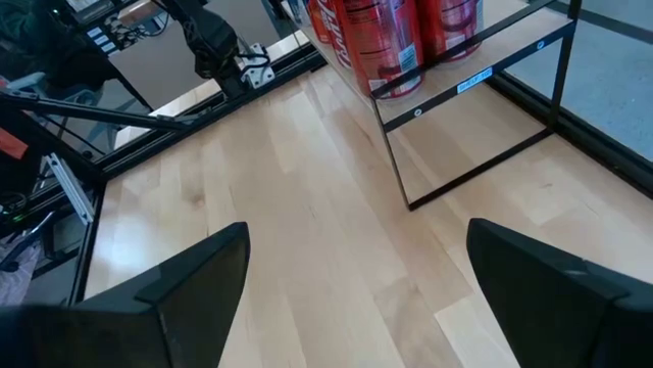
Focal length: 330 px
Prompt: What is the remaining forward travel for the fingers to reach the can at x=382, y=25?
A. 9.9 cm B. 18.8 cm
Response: B

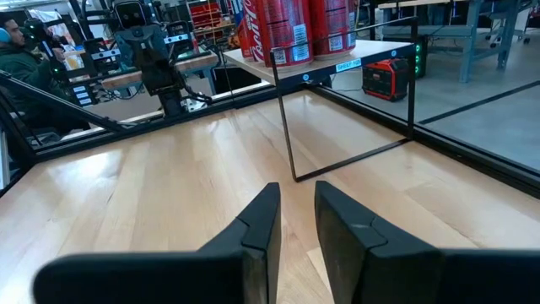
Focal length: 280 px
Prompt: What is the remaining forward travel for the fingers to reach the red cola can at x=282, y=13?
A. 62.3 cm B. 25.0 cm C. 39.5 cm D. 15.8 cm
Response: B

